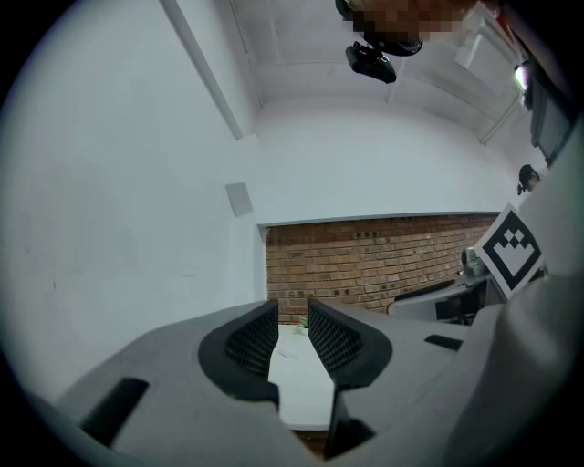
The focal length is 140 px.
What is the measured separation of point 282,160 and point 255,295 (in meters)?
1.065

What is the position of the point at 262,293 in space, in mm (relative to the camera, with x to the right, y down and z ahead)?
(-218, 440, 924)

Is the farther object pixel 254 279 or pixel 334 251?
pixel 334 251

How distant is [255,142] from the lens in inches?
40.36

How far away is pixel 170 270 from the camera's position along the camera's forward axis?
394 mm

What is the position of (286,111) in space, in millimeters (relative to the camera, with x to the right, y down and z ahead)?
(-67, -1445, 1310)

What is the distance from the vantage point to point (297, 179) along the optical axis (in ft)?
3.331

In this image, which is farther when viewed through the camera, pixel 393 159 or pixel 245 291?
pixel 393 159

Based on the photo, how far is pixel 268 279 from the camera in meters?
1.004

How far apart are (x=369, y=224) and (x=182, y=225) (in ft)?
3.934

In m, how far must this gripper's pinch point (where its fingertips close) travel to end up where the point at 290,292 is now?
0.935

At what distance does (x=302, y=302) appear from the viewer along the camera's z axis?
3.043ft

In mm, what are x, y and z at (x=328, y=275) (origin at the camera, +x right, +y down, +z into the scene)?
(260, 320, 957)

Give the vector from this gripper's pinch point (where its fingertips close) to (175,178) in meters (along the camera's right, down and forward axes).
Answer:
(-0.493, -0.279, 0.331)

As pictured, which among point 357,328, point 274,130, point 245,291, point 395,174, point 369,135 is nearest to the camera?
point 357,328

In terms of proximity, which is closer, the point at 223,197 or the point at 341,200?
the point at 223,197

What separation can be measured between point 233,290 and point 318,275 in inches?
23.80

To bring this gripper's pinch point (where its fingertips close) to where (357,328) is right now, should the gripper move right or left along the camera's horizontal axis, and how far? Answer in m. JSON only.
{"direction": "right", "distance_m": 0.027}

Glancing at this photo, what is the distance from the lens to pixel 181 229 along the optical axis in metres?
0.472

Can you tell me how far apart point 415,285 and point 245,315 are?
1302mm

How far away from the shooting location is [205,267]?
23.56 inches

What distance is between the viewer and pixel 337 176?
3.228 feet

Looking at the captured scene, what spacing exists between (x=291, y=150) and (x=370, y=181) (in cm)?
71.8

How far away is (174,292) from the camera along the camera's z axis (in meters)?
0.393

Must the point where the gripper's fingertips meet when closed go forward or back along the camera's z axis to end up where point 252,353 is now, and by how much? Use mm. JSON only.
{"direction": "back", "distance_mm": 39}

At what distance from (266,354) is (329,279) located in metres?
0.943

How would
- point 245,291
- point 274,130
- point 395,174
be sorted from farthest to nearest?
point 274,130
point 395,174
point 245,291
